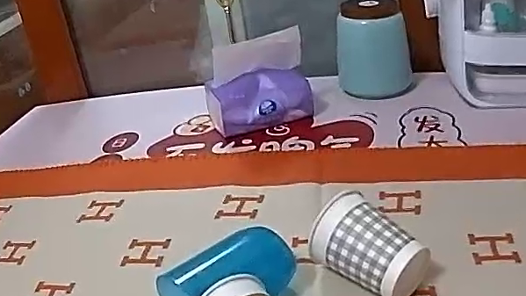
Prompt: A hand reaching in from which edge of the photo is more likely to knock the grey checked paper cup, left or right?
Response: right

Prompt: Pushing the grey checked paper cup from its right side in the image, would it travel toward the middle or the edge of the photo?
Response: the middle

